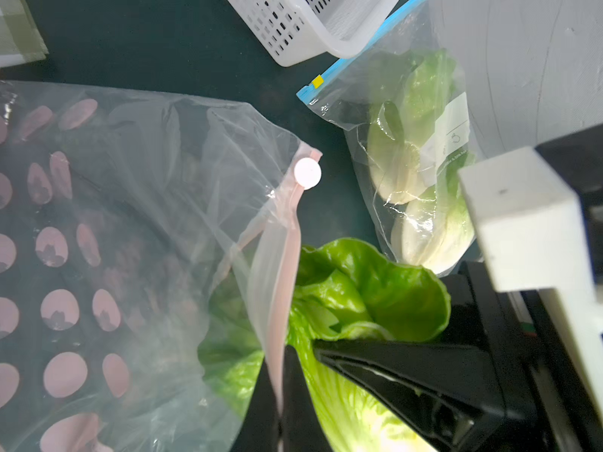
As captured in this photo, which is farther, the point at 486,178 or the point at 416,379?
the point at 416,379

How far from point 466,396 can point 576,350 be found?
0.042m

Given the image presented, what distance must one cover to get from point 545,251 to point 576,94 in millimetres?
582

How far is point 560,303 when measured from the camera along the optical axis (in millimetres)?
76

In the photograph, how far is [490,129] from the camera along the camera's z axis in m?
0.558

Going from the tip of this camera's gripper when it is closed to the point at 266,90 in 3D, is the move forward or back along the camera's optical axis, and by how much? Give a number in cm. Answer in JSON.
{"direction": "forward", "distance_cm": 19.2}

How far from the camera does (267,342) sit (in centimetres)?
8.8

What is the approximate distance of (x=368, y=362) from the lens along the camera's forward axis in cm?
12.5

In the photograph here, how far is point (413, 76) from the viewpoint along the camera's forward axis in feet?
0.987

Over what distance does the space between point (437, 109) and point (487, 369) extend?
28.8 centimetres

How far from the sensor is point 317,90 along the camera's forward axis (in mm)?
267

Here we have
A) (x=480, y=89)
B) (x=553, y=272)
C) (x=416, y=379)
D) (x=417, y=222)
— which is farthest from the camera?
(x=480, y=89)

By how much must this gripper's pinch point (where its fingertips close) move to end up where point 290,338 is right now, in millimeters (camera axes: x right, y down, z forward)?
(2, 7, 38)

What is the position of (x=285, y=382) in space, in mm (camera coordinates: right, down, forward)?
(-5, 43, 75)

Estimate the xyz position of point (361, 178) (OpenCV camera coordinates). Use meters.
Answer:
(0.083, -0.064, 0.367)

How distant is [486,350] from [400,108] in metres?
0.262

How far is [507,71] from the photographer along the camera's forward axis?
0.505 m

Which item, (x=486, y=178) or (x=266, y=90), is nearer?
(x=486, y=178)

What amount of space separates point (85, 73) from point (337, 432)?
0.304 m

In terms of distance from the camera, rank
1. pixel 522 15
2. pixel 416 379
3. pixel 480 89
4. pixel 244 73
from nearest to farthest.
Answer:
1. pixel 416 379
2. pixel 244 73
3. pixel 522 15
4. pixel 480 89

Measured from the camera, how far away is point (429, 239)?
0.350m

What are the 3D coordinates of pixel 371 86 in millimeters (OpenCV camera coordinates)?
(81, -154, 300)

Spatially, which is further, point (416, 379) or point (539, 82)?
point (539, 82)

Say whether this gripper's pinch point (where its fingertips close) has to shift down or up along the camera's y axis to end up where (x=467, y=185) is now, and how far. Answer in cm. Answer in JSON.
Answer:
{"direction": "up", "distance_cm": 6.0}

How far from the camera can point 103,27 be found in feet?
0.661

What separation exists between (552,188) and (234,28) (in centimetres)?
31.1

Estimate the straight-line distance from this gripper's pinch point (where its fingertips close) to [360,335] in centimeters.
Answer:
5.4
